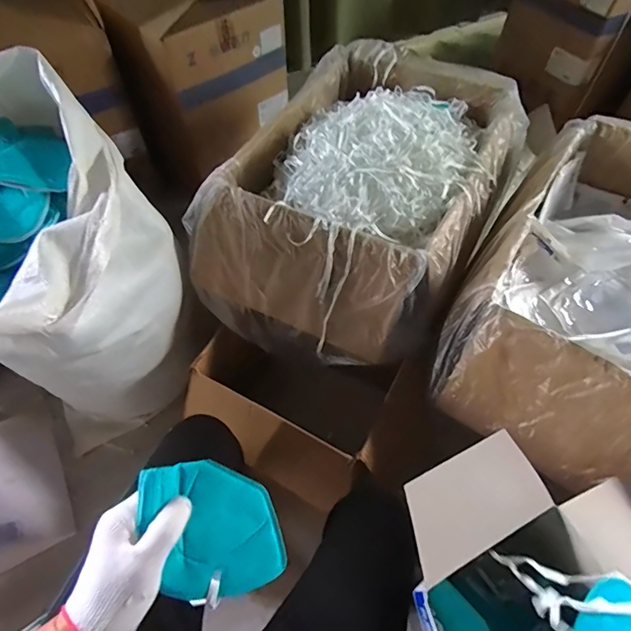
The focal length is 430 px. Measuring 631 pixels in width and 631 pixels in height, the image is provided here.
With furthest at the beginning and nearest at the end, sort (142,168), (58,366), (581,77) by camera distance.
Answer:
(581,77), (142,168), (58,366)

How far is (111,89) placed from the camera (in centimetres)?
121.1

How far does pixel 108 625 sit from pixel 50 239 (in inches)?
17.29

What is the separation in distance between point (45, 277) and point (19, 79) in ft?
1.148

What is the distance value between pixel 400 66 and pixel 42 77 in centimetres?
76.0

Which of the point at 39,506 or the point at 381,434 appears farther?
the point at 39,506

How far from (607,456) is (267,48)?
4.557ft

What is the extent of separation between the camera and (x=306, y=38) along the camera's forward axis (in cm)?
197.4

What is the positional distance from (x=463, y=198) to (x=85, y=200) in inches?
24.83

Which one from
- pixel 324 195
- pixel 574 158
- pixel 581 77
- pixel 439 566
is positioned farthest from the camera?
pixel 581 77

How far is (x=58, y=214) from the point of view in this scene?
635mm

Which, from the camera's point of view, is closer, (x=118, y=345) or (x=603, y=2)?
(x=118, y=345)

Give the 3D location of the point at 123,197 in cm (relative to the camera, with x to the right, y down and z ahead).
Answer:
(-28.6, -17.6, 64.8)

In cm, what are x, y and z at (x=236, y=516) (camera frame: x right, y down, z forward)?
(-6.7, 17.1, 37.0)

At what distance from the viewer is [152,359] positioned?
843 millimetres

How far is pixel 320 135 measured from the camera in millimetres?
848

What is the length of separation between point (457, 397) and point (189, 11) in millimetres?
1126

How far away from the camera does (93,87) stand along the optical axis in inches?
50.79

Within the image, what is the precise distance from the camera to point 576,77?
5.716ft

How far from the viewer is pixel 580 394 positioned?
62.3 centimetres

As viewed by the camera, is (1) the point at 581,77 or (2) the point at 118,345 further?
(1) the point at 581,77

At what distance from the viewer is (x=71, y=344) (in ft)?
1.912

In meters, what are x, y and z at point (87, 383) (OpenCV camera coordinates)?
(-0.410, 0.123, 0.781)
